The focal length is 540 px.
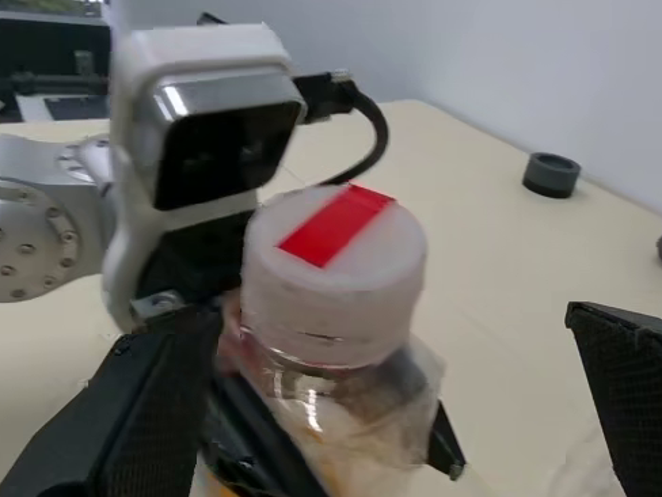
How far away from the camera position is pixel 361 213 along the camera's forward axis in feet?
0.419

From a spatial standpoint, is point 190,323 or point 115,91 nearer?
point 190,323

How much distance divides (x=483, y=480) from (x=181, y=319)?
0.813 ft

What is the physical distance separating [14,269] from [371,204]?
0.503 feet

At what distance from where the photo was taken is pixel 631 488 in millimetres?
79

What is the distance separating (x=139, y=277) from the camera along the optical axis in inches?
7.24

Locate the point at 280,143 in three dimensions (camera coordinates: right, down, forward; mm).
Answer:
(-16, -31, 161)

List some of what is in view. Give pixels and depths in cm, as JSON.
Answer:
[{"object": "white cap", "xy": [337, 260], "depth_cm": 11.2}]

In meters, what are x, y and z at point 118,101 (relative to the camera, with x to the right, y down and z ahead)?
(-0.058, -0.040, 0.146)

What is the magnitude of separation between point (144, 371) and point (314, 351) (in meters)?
0.049

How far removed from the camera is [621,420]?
82mm

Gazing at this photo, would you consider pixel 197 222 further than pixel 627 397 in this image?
Yes

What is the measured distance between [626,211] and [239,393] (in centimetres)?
67.3

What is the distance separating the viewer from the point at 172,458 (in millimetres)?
75

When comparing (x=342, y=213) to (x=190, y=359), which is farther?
(x=342, y=213)

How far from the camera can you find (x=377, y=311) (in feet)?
0.361

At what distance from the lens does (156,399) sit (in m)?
0.070

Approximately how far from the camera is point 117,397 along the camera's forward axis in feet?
0.217
